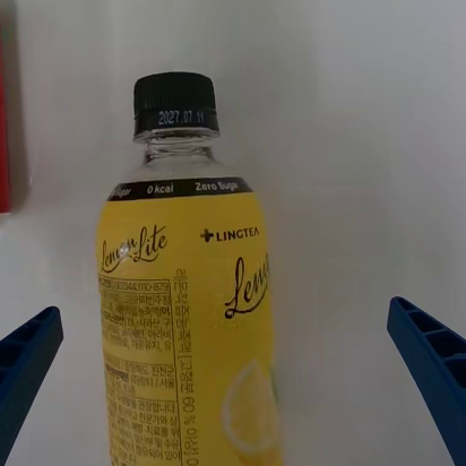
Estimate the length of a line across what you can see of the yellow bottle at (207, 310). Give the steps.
True span: about 5.8 cm
Endpoints: (101, 318), (270, 306)
Span in the image = sqrt((270 - 101)^2 + (318 - 306)^2) = 169 px
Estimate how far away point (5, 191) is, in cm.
18.6
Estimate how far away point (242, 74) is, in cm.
20.0
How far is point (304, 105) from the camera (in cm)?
19.7
